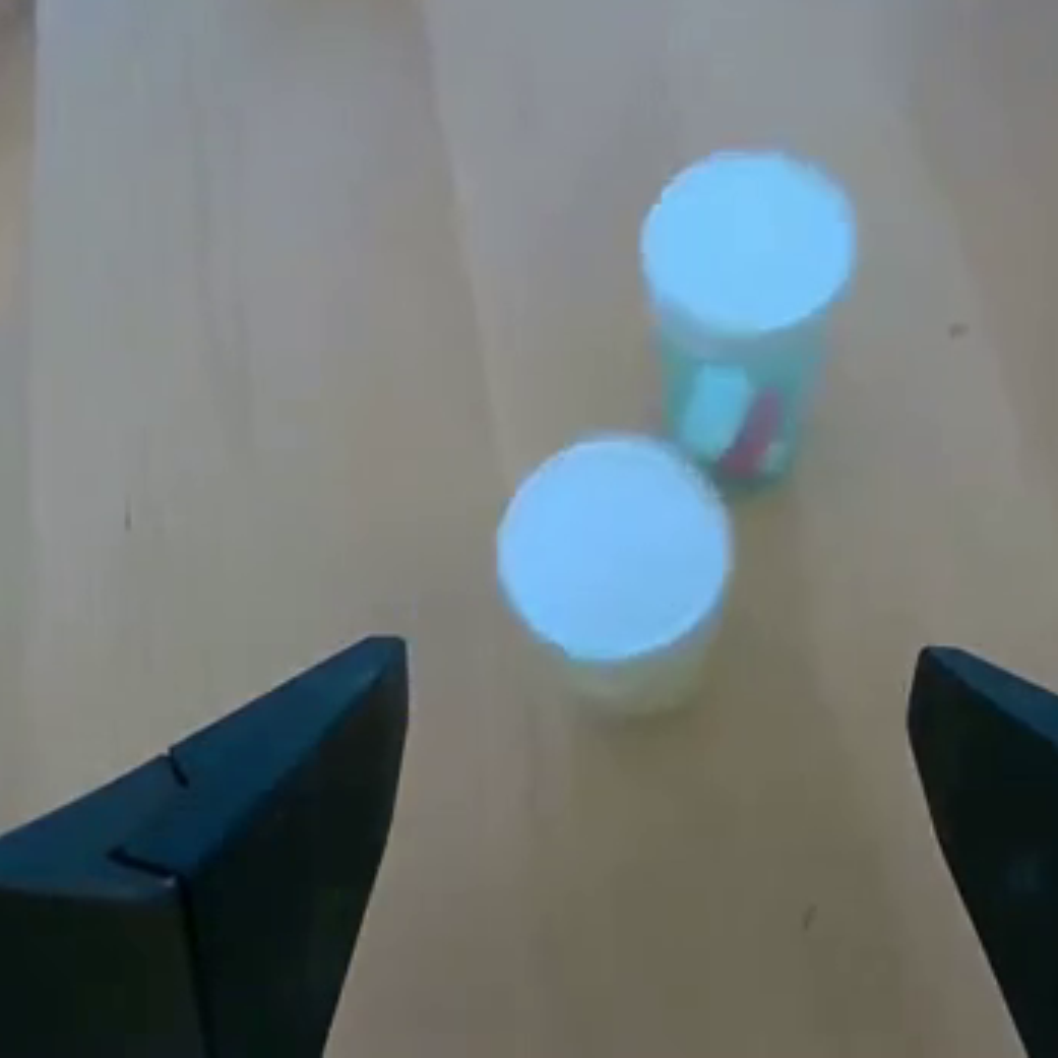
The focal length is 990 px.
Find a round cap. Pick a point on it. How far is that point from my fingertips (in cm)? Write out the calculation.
Where the fingertips would meet: at (664, 691), depth ≈ 11.0 cm
Round cap: at (614, 535), depth ≈ 11.5 cm
Forward = object depth − fingertip depth = 11.5 − 11.0 = 0.5 cm
Right of the fingertips ≈ -0.5 cm
Down from the fingertips ≈ -1.7 cm
Distance = √(forward² + right² + down²) = √(0.5² + (-0.5)² + (-1.7)²) = 1.8 cm
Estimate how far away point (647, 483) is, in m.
0.118
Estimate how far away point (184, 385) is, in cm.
19.8
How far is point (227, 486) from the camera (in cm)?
19.0
